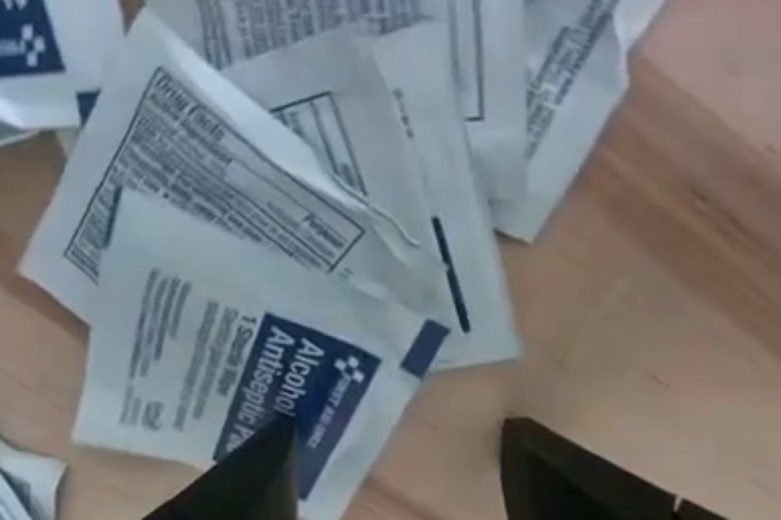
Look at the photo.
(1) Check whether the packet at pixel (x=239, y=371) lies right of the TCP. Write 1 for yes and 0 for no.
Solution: 0
